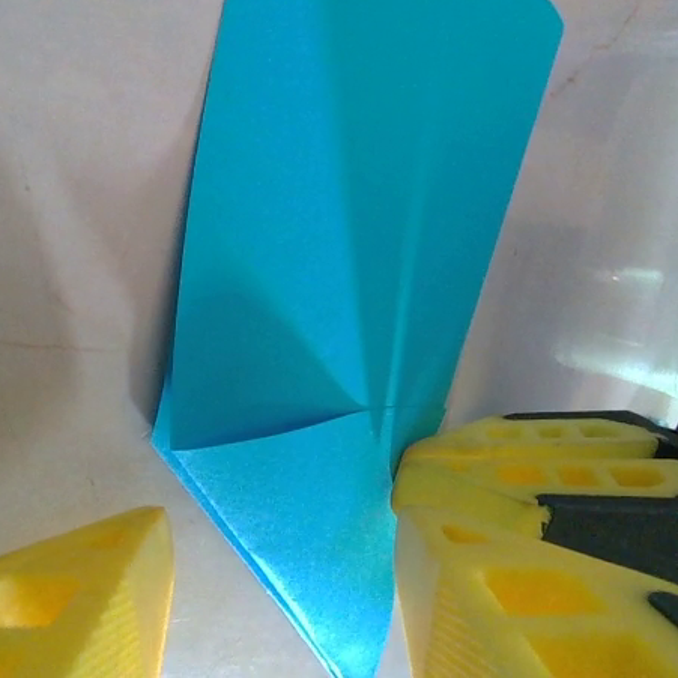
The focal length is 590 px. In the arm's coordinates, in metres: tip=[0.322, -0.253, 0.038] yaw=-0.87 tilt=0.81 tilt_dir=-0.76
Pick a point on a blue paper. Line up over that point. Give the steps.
Blue paper: at (378, 84)
Where the gripper would land: (208, 487)
Error right in the picture ≈ 0.045 m
Error up in the picture ≈ 0.067 m
Picture right, in the arm's axes = (cos(yaw), sin(yaw)) = (cos(-0.87), sin(-0.87)) = (0.645, -0.764)
Picture up, in the arm's axes = (-sin(yaw), cos(yaw)) = (0.764, 0.645)
Move = error right · picture right + error up · picture up = 0.045 · (0.645, -0.764) + 0.067 · (0.764, 0.645) = (0.080, 0.009) m
New position = tip + move = (0.322, -0.253) + (0.080, 0.009) = (0.402, -0.244) m
Length of the move = √(0.080² + 0.009²) = 0.081 m
Lined up before moving (within 0.02 m)? 0.081 ≥ 0.02, so no
